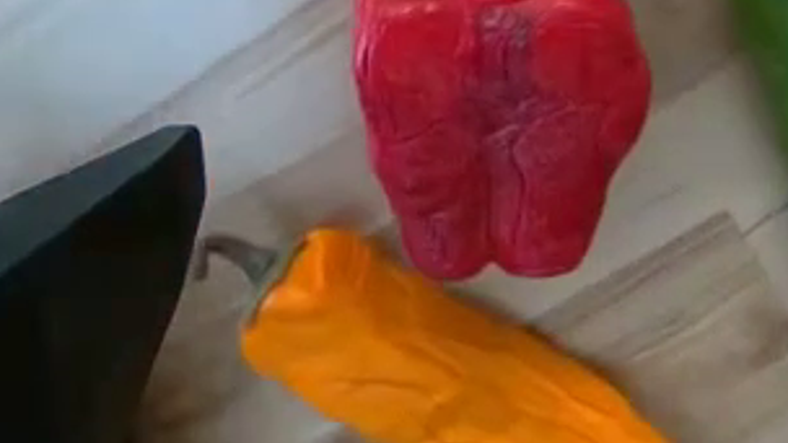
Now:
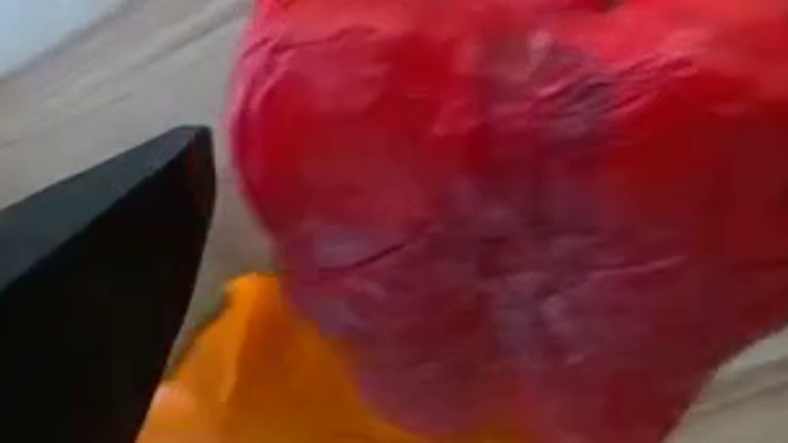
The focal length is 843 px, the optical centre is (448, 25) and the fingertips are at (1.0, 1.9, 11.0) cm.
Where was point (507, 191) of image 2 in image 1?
[492, 79]
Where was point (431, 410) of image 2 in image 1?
[452, 246]
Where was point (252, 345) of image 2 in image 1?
[323, 268]
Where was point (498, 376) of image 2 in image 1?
[492, 205]
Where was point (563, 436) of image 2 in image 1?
[528, 252]
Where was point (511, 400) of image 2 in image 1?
[499, 224]
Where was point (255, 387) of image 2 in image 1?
[336, 284]
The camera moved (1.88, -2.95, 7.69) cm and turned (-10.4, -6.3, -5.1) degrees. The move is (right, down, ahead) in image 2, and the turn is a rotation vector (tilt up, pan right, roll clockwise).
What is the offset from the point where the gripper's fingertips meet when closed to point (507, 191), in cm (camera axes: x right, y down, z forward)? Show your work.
Match in image 1: (492, 79)
Lens distortion: small
Corrected for the turn = (492, 79) rotated by (10.4, 6.3, 5.1) degrees = (588, -67)
Parallax in y = -67 − 191 = -258 px
Pixels from centre = -67 − 25 = -92 px
Depth = (focal length × move down − pixels from centre × move ahead) ÷ parallax = (843 × (-2.95) − (-92) × 7.69) ÷ (-258) = (-2486.85 − (-707.48)) ÷ (-258) = -1779.37 ÷ (-258) = 6.9 cm
Right of the camera = (x − centre x) × depth ÷ focal length = (507 − 448) × 6.9 ÷ 843 = 0.5 cm
Down from the camera = (y − centre y) × depth ÷ focal length = (191 − 25) × 6.9 ÷ 843 = 1.4 cm
Offset = (right, down, depth) − fingertips = (0.5, 1.4, 6.9) − (1.0, 1.9, 11.0) = (-0.5, -0.5, -4.1) cm
Would the fingertips close on that exact spot? no
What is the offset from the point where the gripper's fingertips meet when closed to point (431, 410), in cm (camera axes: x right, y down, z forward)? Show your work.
Match in image 1: (452, 246)
Lens distortion: small
Corrected for the turn = (452, 246) rotated by (10.4, 6.3, 5.1) degrees = (531, 93)
Parallax in y = 93 − 410 = -317 px
Pixels from centre = 93 − 25 = 68 px
Depth = (focal length × move down − pixels from centre × move ahead) ÷ parallax = (843 × (-2.95) − 68 × 7.69) ÷ (-317) = (-2486.85 − 522.92) ÷ (-317) = -3009.77 ÷ (-317) = 9.5 cm
Right of the camera = (x − centre x) × depth ÷ focal length = (431 − 448) × 9.5 ÷ 843 = -0.2 cm
Down from the camera = (y − centre y) × depth ÷ focal length = (410 − 25) × 9.5 ÷ 843 = 4.3 cm
Offset = (right, down, depth) − fingertips = (-0.2, 4.3, 9.5) − (1.0, 1.9, 11.0) = (-1.2, 2.4, -1.5) cm
Would the fingertips close on that exact spot? no
